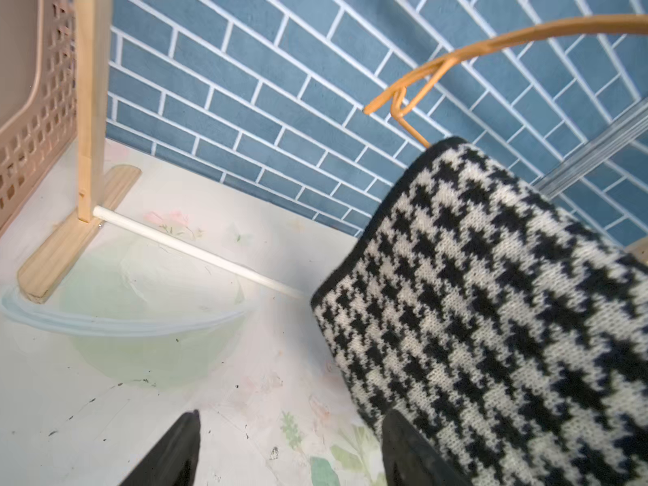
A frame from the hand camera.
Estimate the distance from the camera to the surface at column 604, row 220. 0.598 m
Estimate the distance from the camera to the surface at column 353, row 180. 0.596 m
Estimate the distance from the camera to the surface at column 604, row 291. 0.160 m
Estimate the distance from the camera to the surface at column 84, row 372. 0.209 m
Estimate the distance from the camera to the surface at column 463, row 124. 0.567 m
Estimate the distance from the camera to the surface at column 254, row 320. 0.350 m
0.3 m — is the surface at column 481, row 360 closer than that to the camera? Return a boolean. True
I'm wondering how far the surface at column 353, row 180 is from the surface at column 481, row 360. 0.451 m
